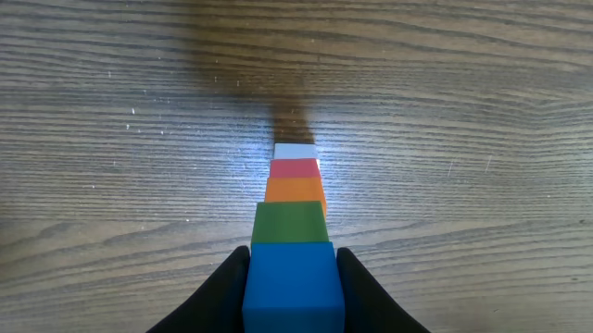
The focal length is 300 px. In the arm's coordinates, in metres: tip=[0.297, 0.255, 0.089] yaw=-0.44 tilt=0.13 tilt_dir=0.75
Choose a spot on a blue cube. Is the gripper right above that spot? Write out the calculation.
Blue cube: at (294, 289)
Going straight down, the gripper lands at: (296, 262)
Gap right in the picture: about -0.002 m
Gap up in the picture: about 0.008 m, ignoring height (the point only appears below the landing spot because of the viewpoint)
Picture right, in the arm's axes = (cos(yaw), sin(yaw)) = (cos(-0.44), sin(-0.44)) = (0.905, -0.426)
Picture up, in the arm's axes = (-sin(yaw), cos(yaw)) = (0.426, 0.905)
Move = gap right * picture right + gap up * picture up = -0.002 * (0.905, -0.426) + 0.008 * (0.426, 0.905) = (0.002, 0.008) m
Target = tip + move = (0.297, 0.255) + (0.002, 0.008) = (0.299, 0.263) m
Length of the move = sqrt(0.002^2 + 0.008^2) = 0.008 m
Lined up (within 0.02 m)? 0.008 < 0.02, so yes
